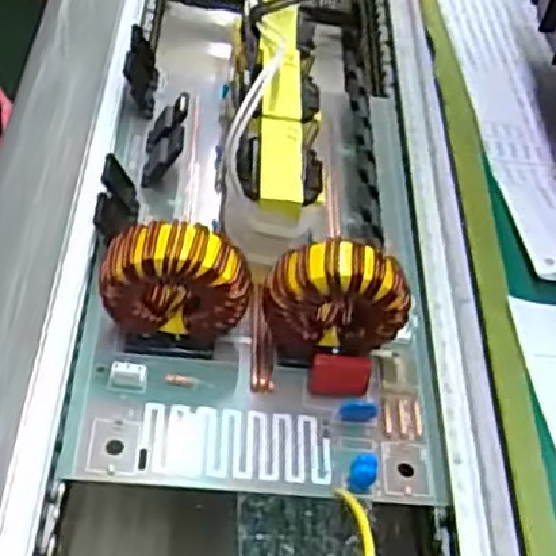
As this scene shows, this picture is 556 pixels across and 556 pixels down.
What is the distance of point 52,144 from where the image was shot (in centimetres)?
37.0

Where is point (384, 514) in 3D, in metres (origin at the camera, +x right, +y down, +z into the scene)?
(0.048, 0.108, 0.396)

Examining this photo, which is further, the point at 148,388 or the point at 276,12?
the point at 276,12

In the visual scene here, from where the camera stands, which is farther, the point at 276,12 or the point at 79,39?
the point at 79,39

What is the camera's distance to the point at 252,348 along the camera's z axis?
1.101ft

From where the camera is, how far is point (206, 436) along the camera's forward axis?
0.307m

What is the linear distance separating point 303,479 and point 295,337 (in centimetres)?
5.2

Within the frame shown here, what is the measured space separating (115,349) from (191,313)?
3.2 centimetres

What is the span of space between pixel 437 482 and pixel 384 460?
2.0cm

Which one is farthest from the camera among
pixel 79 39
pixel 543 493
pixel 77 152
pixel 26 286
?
pixel 79 39

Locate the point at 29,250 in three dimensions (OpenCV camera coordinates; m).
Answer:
(-0.094, -0.010, 0.329)

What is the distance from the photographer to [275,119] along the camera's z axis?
0.342 meters

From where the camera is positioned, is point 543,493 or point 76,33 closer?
point 543,493

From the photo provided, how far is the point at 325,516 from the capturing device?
1.285 ft

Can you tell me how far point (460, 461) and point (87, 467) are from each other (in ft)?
0.422

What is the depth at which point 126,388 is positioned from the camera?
0.313 m

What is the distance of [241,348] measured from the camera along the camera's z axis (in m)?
0.336

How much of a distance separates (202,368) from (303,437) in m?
0.045

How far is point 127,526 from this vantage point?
0.382 m

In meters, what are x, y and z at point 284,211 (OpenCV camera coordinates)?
(0.002, -0.024, 0.319)

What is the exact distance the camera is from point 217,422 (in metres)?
0.311

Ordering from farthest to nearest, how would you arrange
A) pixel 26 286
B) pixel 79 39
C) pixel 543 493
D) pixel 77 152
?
pixel 79 39 > pixel 77 152 > pixel 26 286 > pixel 543 493

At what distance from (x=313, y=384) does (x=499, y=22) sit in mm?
265
